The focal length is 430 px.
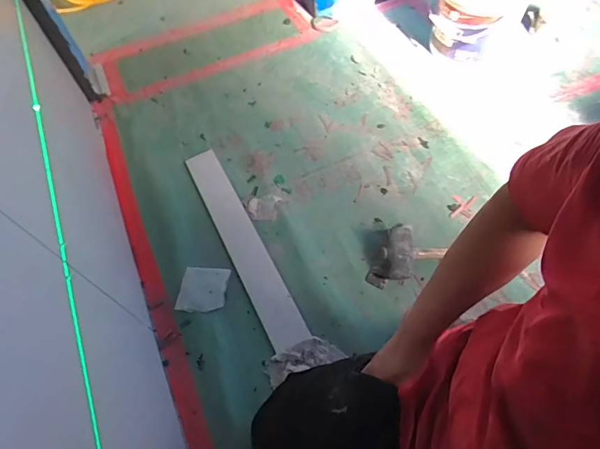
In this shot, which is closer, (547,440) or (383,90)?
(547,440)

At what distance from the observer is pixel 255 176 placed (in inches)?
44.18

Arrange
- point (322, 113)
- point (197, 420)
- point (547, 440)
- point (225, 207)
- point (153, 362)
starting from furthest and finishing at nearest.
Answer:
1. point (322, 113)
2. point (225, 207)
3. point (153, 362)
4. point (197, 420)
5. point (547, 440)

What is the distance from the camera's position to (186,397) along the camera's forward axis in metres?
0.876

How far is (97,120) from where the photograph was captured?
127.5cm

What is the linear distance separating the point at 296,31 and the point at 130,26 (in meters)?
0.637

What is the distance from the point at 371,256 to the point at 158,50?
0.940 metres

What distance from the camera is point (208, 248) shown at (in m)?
1.015

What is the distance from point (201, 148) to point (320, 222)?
399 millimetres

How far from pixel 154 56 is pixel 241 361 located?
99.1 cm

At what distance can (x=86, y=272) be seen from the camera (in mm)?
902

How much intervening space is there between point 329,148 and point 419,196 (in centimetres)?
26.9

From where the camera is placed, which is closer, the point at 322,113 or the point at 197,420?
the point at 197,420

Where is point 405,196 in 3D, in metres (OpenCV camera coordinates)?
(0.264, -0.071, 1.072)

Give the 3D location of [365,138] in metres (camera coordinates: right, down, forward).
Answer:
(0.177, -0.234, 1.162)

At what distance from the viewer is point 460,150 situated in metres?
1.116

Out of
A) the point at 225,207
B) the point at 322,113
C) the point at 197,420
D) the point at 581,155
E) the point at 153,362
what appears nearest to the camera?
the point at 581,155

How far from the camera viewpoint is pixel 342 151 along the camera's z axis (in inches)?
45.30

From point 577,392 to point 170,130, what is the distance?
113.6 centimetres

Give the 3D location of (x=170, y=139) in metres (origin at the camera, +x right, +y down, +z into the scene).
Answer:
(-0.359, -0.235, 1.190)

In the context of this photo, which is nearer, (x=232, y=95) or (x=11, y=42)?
(x=11, y=42)

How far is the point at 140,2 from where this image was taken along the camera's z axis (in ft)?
5.208

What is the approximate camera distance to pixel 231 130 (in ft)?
3.909
